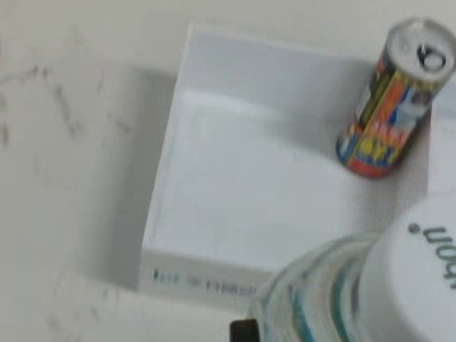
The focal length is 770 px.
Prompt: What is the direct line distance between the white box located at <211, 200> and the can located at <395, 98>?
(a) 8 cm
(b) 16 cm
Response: b

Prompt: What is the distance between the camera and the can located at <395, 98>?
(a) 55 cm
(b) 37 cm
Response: a

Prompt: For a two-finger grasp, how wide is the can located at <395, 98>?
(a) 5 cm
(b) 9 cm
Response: a

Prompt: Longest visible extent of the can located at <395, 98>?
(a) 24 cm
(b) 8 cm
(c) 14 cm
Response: c

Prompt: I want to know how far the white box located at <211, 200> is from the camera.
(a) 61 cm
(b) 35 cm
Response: a

